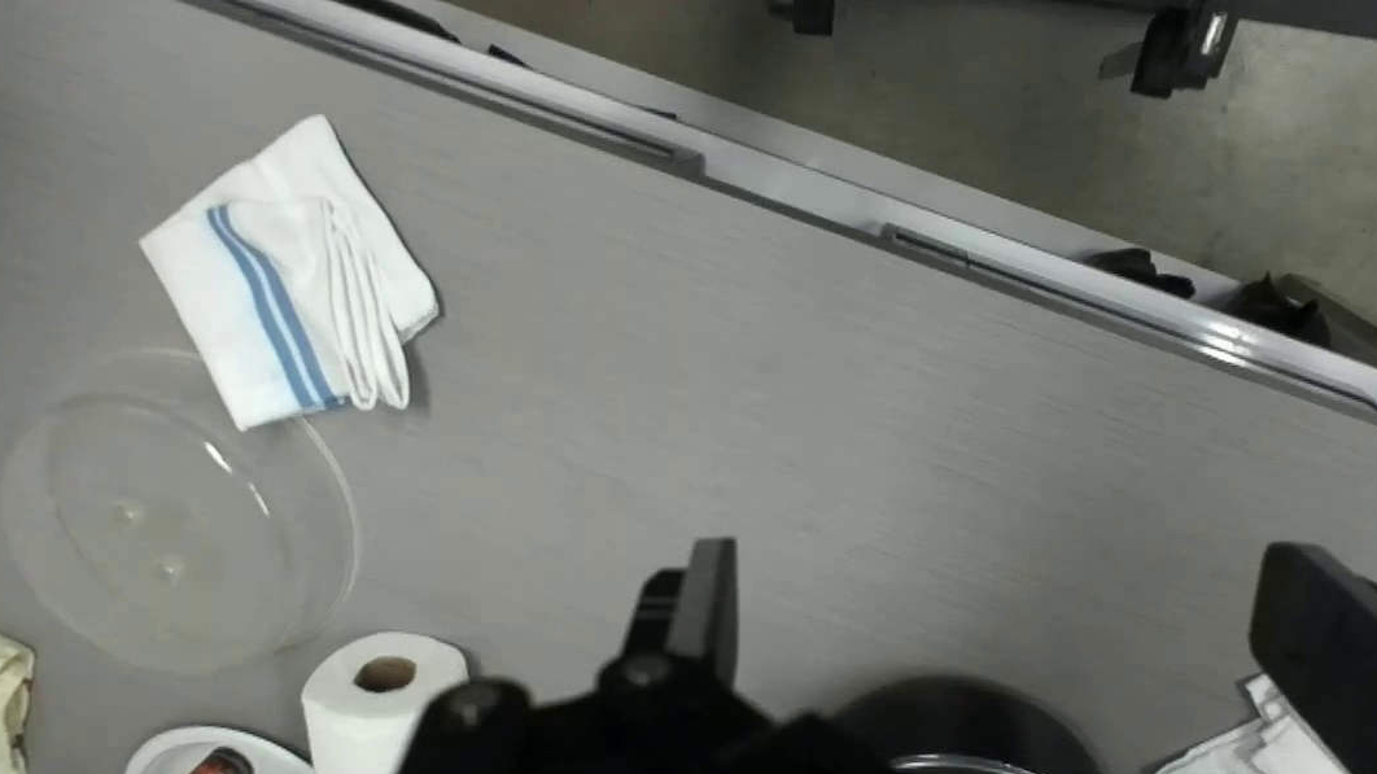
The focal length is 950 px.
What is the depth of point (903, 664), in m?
0.69
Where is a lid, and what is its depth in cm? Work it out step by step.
Pixel: (175, 516)
Opposite edges: (37, 422), (326, 619)
Span in the image = √((326 - 37)² + (619 - 422)²) = 350 px
Actual span ≈ 25.5 cm
Distance = focal length × actual span / span in the image = 950 × 25.5 / 350 = 69.2 cm
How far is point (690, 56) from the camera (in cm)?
147.3
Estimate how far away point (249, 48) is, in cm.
58.8
